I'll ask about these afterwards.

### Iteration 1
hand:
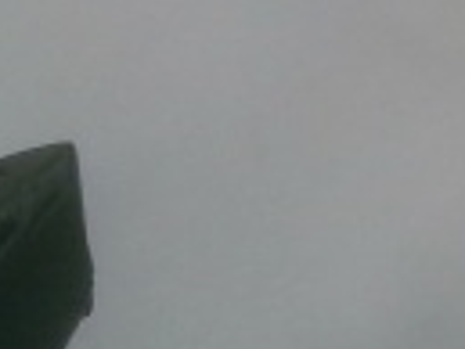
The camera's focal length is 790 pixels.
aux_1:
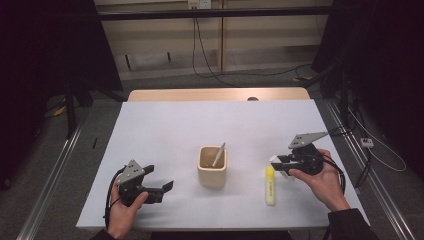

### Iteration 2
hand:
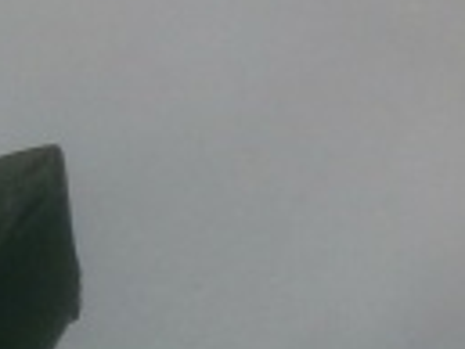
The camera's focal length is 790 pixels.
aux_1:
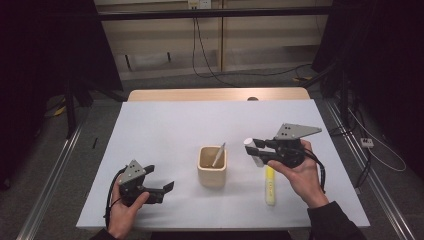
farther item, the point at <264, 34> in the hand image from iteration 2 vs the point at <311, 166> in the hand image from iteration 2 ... the point at <264, 34> in the hand image from iteration 2
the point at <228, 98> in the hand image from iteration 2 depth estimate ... 19cm
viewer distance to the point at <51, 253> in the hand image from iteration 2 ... 9cm
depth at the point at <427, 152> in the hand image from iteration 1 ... 19cm
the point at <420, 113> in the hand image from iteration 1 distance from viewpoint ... 19cm
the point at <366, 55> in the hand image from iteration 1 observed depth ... 21cm
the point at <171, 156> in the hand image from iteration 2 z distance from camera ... 18cm
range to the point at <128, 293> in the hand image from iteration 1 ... 16cm
